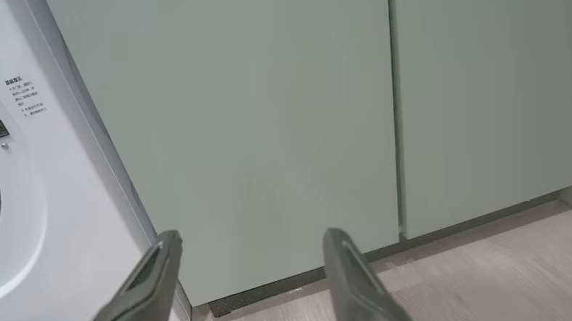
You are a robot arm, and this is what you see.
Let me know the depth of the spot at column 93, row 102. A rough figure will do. 493 mm
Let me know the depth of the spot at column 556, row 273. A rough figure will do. 686 mm
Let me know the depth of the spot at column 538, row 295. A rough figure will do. 648 mm
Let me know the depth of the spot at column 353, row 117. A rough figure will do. 594 mm
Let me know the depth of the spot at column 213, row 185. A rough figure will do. 571 mm
